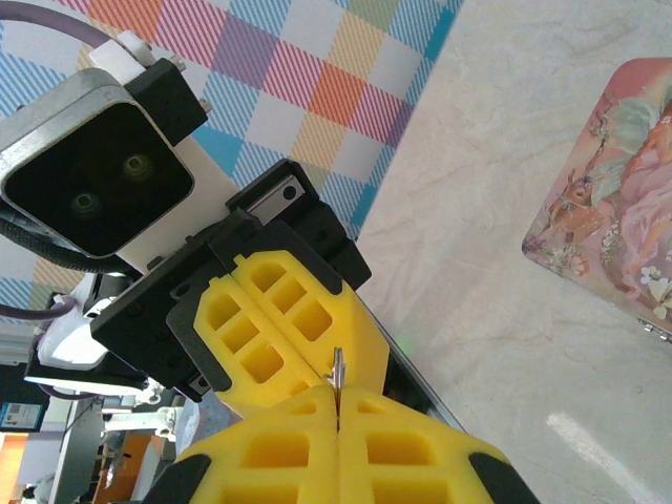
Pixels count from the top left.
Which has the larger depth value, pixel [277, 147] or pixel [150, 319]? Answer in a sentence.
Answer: Pixel [277, 147] is further away.
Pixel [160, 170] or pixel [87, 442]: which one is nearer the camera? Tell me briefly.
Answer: Pixel [160, 170], by the look of it.
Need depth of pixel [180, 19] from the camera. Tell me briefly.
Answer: Roughly 0.613 meters.
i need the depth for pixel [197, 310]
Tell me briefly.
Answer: Depth: 0.134 meters.
